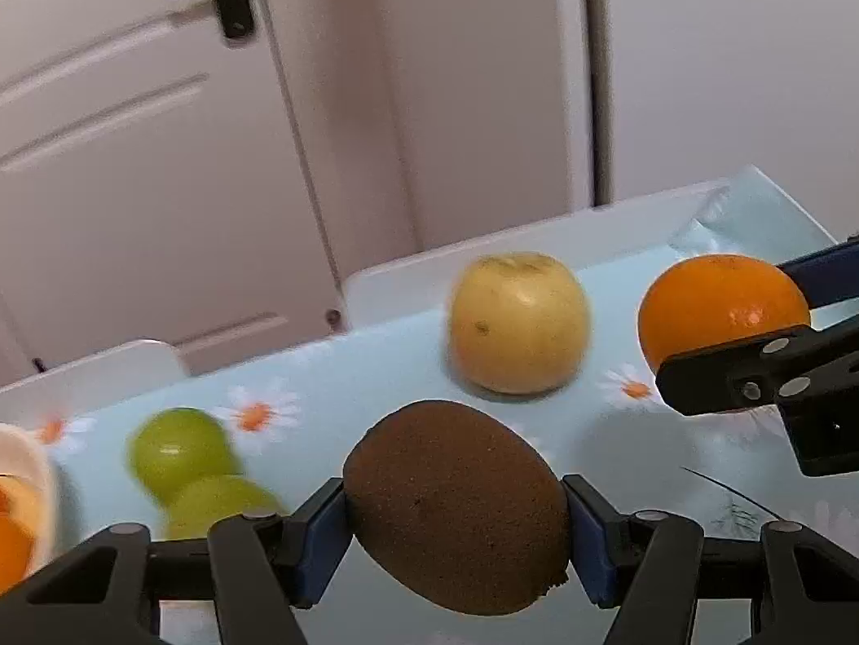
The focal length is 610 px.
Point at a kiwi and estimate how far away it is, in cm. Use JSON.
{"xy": [453, 502], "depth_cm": 12.6}
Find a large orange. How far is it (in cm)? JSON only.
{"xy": [707, 300], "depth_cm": 16.0}
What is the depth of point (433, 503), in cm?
12.7
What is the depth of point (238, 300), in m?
1.292
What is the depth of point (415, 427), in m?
0.138
